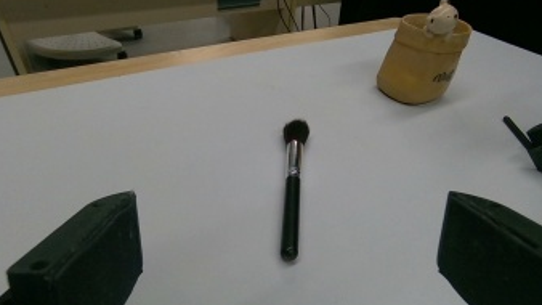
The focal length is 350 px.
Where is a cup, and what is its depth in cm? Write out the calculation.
Position in the image: (417, 71)
Edges: (392, 44), (454, 71)
Apparent size = √((454 − 392)² + (71 − 44)²) = 68 px
Actual size ≈ 7.2 cm
Distance from the camera = focal length × actual size / apparent size = 350 × 7.2 / 68 = 37.1 cm
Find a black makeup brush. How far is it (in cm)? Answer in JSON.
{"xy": [297, 130], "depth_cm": 31.1}
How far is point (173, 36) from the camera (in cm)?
210.3
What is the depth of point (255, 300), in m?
0.202
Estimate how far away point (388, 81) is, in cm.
38.9
